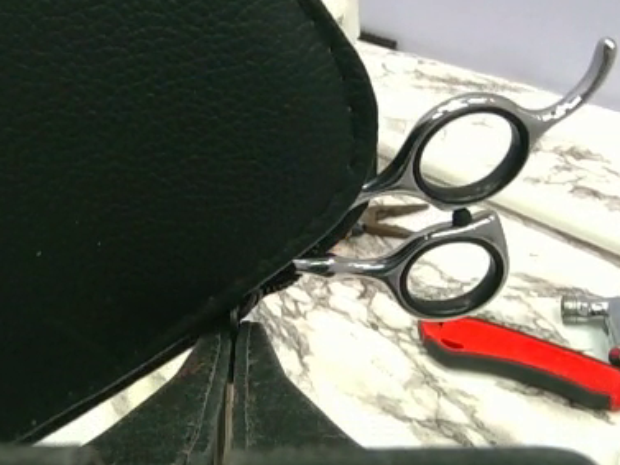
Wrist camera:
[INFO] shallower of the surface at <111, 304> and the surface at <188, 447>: The surface at <188, 447>.
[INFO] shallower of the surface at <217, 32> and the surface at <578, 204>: The surface at <217, 32>.
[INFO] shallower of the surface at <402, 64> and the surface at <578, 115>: The surface at <578, 115>.
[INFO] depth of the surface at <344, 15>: 556mm.
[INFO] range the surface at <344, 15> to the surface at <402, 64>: 241mm.
